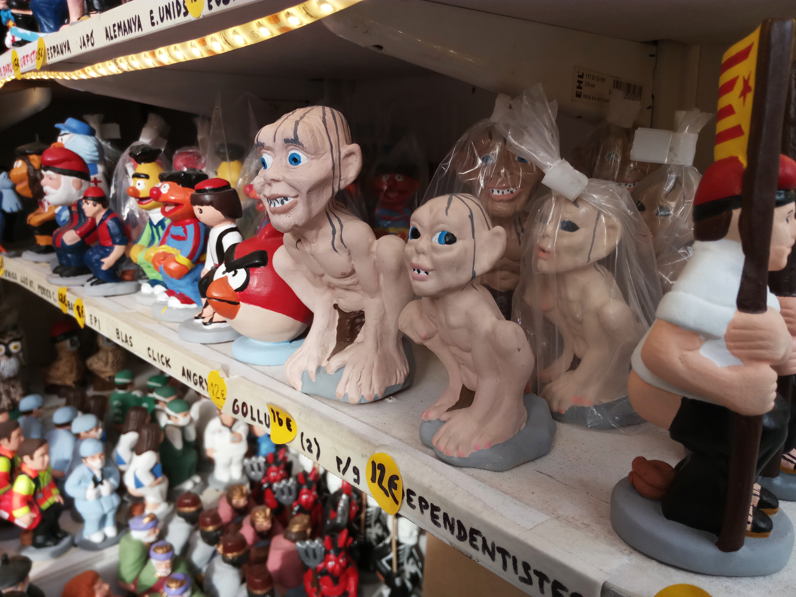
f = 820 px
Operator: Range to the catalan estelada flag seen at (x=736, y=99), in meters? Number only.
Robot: 0.306
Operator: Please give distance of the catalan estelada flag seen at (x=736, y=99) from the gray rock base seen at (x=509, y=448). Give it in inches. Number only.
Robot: 7.4
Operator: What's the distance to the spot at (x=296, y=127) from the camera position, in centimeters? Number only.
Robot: 44.5
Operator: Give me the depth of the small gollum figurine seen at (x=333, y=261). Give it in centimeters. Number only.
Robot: 47.8
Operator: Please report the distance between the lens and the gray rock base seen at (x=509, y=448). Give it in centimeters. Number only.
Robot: 39.7
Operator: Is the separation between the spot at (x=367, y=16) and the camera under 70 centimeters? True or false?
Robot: true
